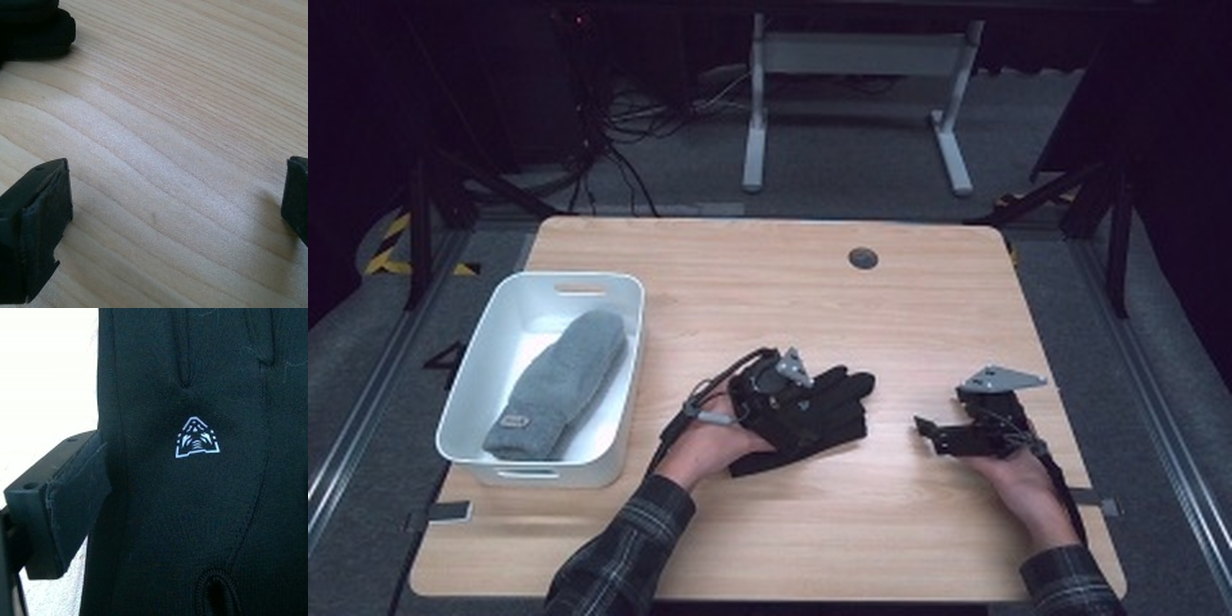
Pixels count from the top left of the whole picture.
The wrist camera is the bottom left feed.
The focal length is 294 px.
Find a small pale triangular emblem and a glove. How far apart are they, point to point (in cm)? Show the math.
Small pale triangular emblem: pixel (196, 438), depth ≈ 10.5 cm
Glove: pixel (210, 461), depth ≈ 10.2 cm
Offset across the image ≈ 0.9 cm
Depth offset = 10.5 − 10.2 = 0.3 cm
Straight-line distance = √(offset across the image² + depth offset²) = √(0.9² + 0.3²) = 0.9 cm
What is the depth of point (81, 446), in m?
0.085
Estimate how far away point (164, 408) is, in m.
0.108
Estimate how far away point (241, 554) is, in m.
0.090
